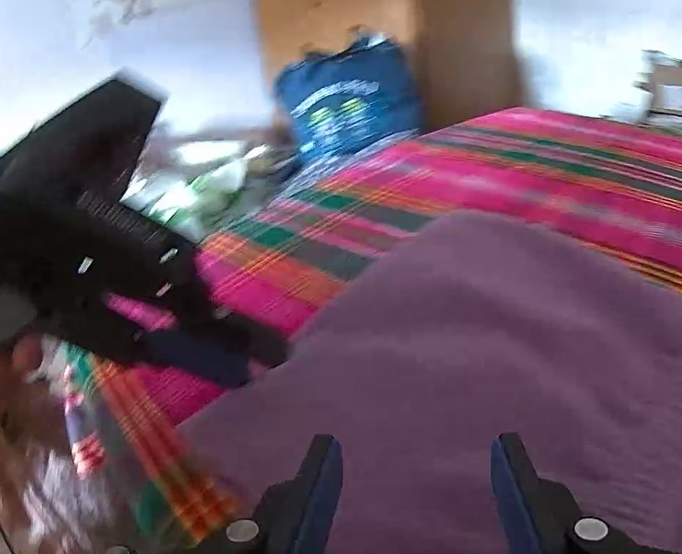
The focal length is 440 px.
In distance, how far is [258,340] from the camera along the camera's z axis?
0.21 meters

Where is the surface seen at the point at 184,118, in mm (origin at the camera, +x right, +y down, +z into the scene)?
(-623, -617, 1572)

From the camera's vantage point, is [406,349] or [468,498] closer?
[468,498]

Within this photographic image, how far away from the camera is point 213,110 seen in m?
1.64

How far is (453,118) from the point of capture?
1.31 metres

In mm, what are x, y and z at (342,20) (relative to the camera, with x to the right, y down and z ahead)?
(-28, -824, 1254)

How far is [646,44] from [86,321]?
1.57 m

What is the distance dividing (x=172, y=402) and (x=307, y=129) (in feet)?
2.52

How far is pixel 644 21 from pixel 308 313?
1.46m

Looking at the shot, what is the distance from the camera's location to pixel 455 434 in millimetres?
169

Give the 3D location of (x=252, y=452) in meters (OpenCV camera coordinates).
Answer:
(-0.042, 0.078, 0.188)

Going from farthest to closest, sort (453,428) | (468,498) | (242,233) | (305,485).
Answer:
(242,233)
(453,428)
(468,498)
(305,485)

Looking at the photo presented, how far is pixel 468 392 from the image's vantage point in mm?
180

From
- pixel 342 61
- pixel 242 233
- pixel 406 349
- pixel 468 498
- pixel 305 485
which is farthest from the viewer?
pixel 342 61

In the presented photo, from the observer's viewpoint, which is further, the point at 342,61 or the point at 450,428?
the point at 342,61

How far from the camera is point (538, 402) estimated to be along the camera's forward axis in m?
0.16

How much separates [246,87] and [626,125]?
1.50 metres

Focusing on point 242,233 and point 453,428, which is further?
point 242,233

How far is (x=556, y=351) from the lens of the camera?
0.18 meters

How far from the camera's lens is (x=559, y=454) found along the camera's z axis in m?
0.14

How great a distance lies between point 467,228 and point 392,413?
0.427ft

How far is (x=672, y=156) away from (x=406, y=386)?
503 mm

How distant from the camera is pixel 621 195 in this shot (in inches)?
13.92
